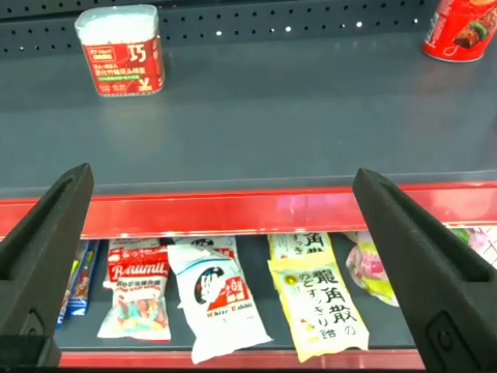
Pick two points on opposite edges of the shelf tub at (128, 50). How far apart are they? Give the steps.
Physical span ~ 8.6 cm
Opposite edges: (84, 55), (161, 47)
Span in the image = sqrt((161 - 84)**2 + (55 - 47)**2) = 77 px
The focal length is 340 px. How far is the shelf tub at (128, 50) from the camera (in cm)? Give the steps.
Distance = focal length * physical span / span in the image = 340 * 8.6 / 77 = 38.0 cm
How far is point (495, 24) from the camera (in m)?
0.388
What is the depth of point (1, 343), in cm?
6.4
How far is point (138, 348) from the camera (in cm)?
59.3
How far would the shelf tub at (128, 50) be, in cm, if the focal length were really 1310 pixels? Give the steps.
Distance = focal length * physical span / span in the image = 1310 * 8.6 / 77 = 146.3 cm
